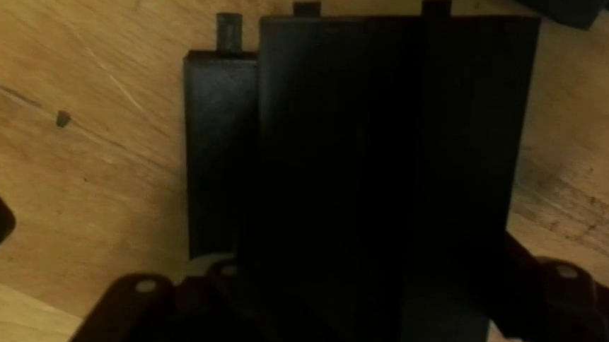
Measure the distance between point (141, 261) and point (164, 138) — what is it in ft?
0.18

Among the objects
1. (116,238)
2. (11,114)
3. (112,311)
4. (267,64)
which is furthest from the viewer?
(116,238)

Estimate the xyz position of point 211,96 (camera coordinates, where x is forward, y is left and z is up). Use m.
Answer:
(0.164, 0.030, 0.024)

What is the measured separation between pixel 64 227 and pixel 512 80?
0.16 meters

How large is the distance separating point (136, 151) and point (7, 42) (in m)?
0.06

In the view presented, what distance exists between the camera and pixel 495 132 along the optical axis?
13.2 cm

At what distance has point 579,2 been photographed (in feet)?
0.53

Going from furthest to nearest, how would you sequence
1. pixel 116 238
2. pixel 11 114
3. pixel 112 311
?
pixel 116 238
pixel 11 114
pixel 112 311

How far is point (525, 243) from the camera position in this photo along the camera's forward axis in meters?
0.21

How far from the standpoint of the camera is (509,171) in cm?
13.7

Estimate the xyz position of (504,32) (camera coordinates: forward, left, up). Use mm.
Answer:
(123, -46, 32)

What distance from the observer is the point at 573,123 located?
19.2cm

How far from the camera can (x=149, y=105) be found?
0.589 feet

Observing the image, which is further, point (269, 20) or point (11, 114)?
point (11, 114)

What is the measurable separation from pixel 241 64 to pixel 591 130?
0.420ft

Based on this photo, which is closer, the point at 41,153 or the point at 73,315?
the point at 41,153

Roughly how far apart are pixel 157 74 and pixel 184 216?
5.5cm

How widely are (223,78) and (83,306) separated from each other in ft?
0.39

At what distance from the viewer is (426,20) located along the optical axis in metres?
0.12

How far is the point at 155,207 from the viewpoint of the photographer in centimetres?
19.5

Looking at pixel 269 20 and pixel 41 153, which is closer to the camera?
pixel 269 20

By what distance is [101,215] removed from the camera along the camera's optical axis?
0.639 feet

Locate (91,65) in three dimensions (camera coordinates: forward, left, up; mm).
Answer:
(173, 73, 36)
